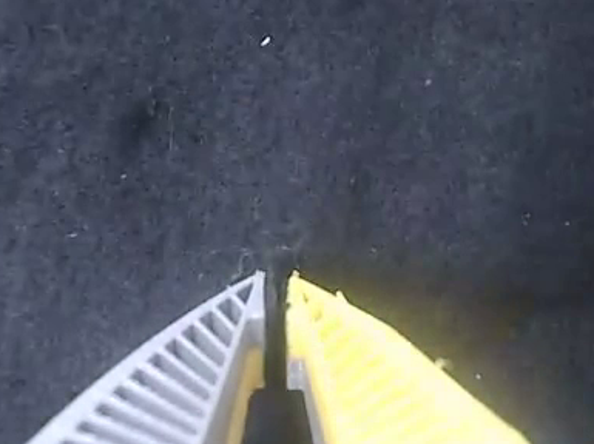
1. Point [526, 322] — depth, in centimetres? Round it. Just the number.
13
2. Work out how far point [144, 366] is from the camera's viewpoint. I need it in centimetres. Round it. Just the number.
10
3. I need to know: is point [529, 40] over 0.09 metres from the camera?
yep
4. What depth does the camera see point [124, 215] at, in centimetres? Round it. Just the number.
13
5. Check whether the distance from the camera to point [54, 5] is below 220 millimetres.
yep
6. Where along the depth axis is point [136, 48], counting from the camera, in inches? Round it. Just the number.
5
